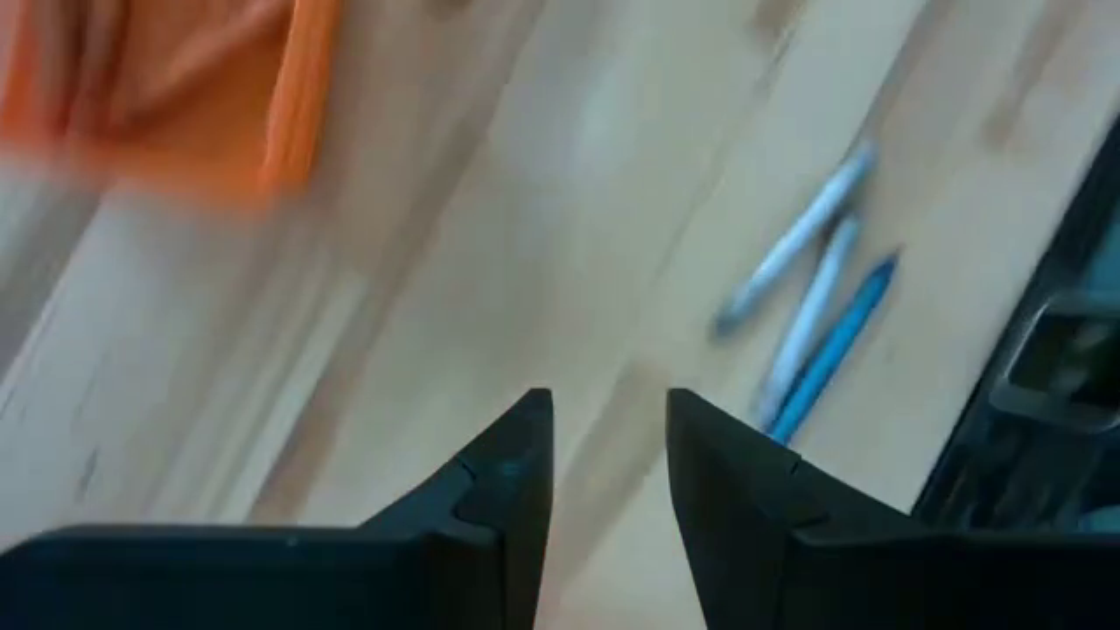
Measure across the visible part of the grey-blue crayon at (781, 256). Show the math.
True size ≈ 9.5 cm
Edges: (715, 336), (874, 147)
Apparent size = sqrt((874 - 715)^2 + (336 - 147)^2) = 247 px
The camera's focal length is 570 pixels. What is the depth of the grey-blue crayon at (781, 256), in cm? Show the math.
Distance from the camera = focal length * true size / apparent size = 570 * 9.5 / 247 = 21.9 cm
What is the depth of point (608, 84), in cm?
20.2
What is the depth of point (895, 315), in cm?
22.1
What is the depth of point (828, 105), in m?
0.213
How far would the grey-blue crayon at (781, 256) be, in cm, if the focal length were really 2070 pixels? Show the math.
Distance from the camera = focal length * true size / apparent size = 2070 * 9.5 / 247 = 79.6 cm
